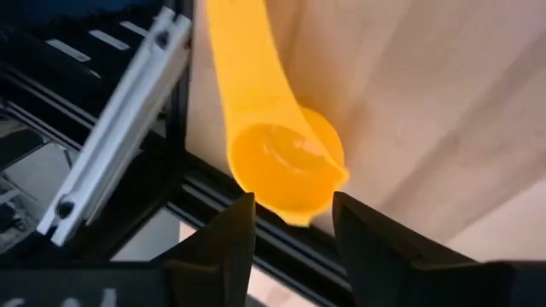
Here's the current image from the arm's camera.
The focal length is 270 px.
- How far should the end effector advance along its axis to be level with the yellow cup @ (285,149)? Round it.
- around 7 centimetres
